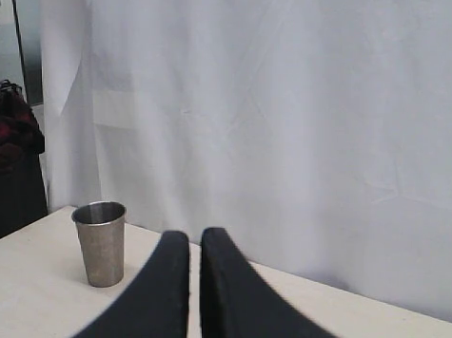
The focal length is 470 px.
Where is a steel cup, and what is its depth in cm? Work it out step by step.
Pixel: (100, 242)
Edges: (98, 201), (98, 287)
Apparent span = 287 - 201 = 86 px
Physical span ≈ 15.0 cm
Depth = focal length × physical span / apparent span = 470 × 15.0 / 86 = 82.0 cm
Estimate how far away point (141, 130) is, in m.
0.942
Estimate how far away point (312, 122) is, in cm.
71.4
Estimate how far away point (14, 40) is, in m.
4.042
